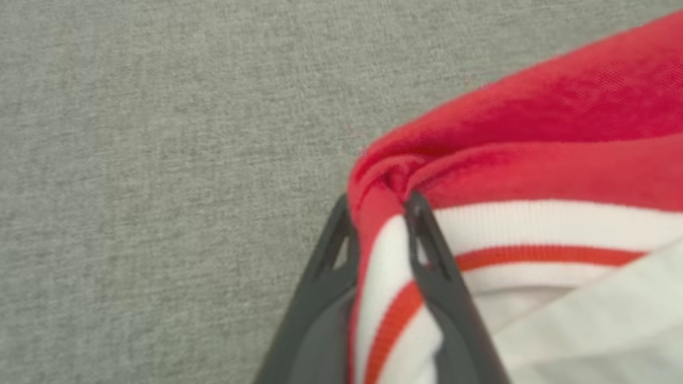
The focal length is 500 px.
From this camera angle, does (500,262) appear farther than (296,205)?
No

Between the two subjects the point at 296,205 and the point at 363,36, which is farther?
the point at 363,36

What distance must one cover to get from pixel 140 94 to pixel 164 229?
0.047m

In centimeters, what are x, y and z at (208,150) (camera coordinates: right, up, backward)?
(-3.6, 1.1, -13.6)

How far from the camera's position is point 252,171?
132 mm

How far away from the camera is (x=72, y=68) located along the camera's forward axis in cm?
15.5

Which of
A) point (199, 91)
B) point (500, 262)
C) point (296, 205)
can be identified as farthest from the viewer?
point (199, 91)

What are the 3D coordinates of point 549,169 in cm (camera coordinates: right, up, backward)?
(4.6, 0.5, -10.8)

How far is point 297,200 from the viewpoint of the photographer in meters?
0.127

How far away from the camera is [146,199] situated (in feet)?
0.425

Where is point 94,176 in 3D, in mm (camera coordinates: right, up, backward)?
(-65, 4, -134)

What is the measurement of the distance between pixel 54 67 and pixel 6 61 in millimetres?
17

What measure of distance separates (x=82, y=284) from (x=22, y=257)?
0.71 inches

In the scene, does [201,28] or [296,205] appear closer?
[296,205]

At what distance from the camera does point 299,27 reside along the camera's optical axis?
0.159m

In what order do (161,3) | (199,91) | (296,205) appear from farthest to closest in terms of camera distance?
(161,3) → (199,91) → (296,205)

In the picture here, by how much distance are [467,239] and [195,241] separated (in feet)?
0.214

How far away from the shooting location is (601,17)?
6.19 inches

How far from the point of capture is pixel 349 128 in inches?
5.41

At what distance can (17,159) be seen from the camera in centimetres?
13.8

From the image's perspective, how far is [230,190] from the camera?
0.129m

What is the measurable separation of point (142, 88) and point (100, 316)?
0.223ft
